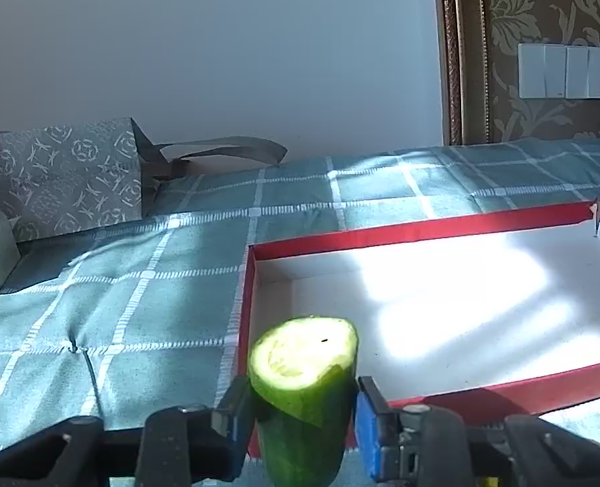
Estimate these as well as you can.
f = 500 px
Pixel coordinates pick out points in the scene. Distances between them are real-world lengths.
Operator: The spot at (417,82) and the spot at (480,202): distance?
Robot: 33.6 cm
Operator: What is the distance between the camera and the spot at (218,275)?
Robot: 42.6 cm
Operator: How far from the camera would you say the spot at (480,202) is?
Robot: 49.5 cm
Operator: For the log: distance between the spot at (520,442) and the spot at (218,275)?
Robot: 36.5 cm
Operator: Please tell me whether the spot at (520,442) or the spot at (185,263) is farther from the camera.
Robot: the spot at (185,263)
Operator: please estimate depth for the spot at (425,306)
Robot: 33.9 cm
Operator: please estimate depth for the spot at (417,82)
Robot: 75.2 cm
